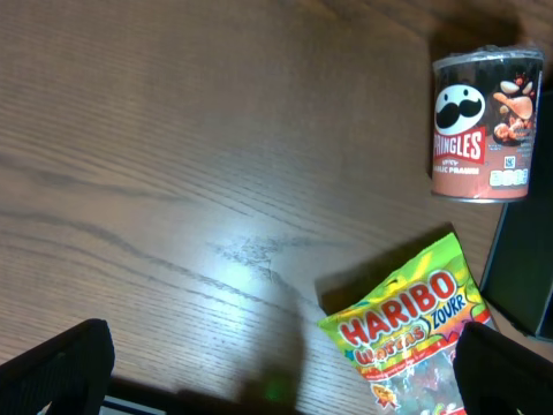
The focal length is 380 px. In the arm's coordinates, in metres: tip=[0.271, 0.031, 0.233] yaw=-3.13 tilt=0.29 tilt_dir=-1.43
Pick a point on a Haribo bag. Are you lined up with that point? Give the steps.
Haribo bag: at (394, 333)
Where the gripper would land: (289, 201)
Gap right in the image ≈ 0.094 m
Gap up in the image ≈ -0.111 m
Image right, in the arm's axes = (cos(yaw), sin(yaw)) = (cos(-3.13), sin(-3.13)) = (-1.000, -0.012)
Image up, in the arm's axes = (-sin(yaw), cos(yaw)) = (0.012, -1.000)
Move = gap right × image right + gap up × image up = 0.094 × (-1.000, -0.012) + (-0.111) × (0.012, -1.000) = (-0.095, 0.110) m
Goal = tip + move = (0.271, 0.031) + (-0.095, 0.110) = (0.176, 0.141) m
Distance to move = √((-0.095)² + 0.110²) = 0.145 m
Lined up (within 0.02 m)? 0.145 ≥ 0.02, so no
